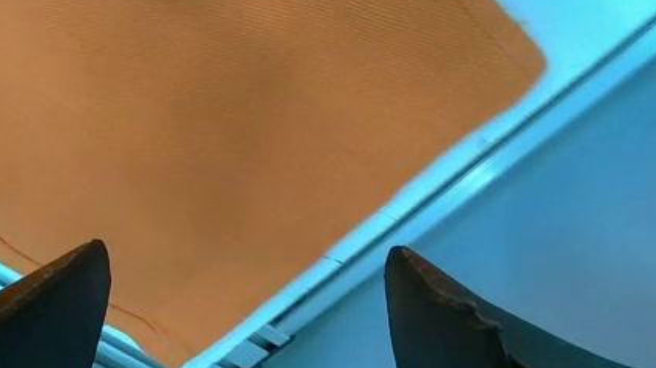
[INFO] remaining stroke from the fingertips to the orange cloth at (83, 41): 0.097m
[INFO] the orange cloth at (83, 41) lateral displacement from the jaws: left by 0.061m
